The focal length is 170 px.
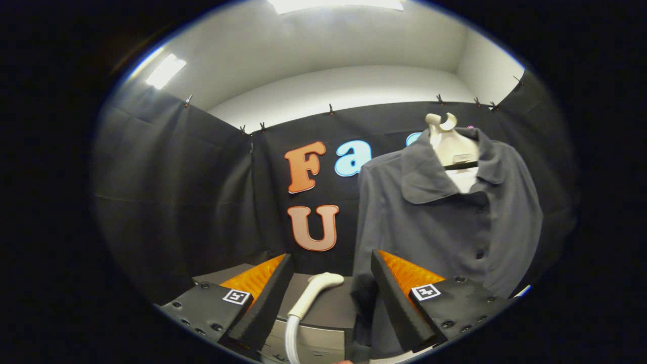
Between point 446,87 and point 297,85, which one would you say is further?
point 297,85

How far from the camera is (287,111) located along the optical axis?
1488 millimetres

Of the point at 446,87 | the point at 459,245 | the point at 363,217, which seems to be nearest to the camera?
the point at 459,245

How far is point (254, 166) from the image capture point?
3.764 feet

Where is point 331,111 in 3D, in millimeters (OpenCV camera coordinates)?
(30, -642, 1083)

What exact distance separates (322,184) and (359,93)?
1112mm

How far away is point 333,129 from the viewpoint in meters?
1.056

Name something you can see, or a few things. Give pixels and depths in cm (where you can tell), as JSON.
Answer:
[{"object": "black cloth wall", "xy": [177, 202]}, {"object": "dark grey collared shirt", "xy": [444, 227], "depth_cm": 20.8}, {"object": "pale hanger", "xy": [449, 143]}]

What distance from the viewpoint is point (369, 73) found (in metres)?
1.326

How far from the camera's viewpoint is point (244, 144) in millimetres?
1145

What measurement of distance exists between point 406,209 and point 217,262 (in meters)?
1.003

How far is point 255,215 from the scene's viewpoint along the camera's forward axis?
1086 mm

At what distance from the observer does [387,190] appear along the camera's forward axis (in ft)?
0.859

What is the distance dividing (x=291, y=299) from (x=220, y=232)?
2.347ft

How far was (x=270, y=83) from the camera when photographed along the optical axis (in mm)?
1714

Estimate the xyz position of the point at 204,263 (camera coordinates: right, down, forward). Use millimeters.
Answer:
(-672, 462, 624)

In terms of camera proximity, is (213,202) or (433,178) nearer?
(433,178)

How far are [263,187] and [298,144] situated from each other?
416mm
